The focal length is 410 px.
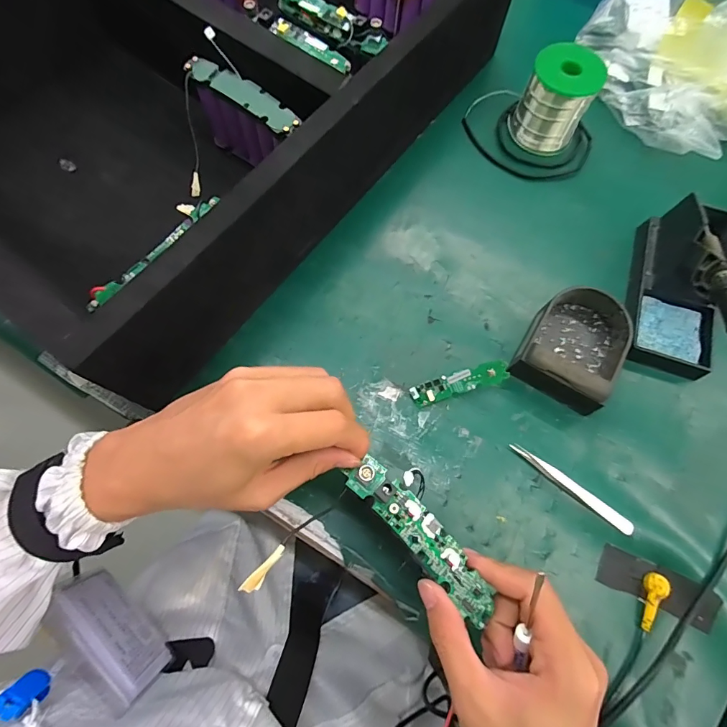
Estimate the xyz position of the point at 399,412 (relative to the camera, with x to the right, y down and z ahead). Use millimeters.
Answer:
(30, 42, 347)

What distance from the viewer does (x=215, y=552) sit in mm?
435

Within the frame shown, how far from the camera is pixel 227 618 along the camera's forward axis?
38.2 cm

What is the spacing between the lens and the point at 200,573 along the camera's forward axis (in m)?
0.413

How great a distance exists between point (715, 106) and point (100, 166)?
64.7 cm

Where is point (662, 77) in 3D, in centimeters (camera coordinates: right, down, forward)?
(33.5, -32.1, 45.5)

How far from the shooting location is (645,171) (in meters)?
0.449

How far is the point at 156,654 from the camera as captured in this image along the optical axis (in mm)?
316

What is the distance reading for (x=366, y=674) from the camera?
40.9 cm

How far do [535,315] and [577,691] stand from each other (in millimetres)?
275

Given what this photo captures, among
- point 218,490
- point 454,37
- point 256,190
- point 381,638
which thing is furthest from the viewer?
point 381,638

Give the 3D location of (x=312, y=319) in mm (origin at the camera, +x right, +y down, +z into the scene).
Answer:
(-47, -40, 371)

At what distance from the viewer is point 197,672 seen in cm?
30.8

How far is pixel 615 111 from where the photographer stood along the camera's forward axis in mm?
460

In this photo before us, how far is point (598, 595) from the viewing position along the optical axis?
1.011ft

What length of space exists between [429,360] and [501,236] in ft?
0.500

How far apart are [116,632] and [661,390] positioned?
0.481m

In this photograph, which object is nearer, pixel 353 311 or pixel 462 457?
pixel 462 457

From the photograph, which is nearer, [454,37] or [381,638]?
[454,37]

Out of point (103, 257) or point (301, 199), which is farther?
point (103, 257)

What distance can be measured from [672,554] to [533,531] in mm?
104

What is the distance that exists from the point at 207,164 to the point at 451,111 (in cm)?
27.8

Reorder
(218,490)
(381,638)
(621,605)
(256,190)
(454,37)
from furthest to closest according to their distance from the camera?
(381,638) → (454,37) → (621,605) → (256,190) → (218,490)
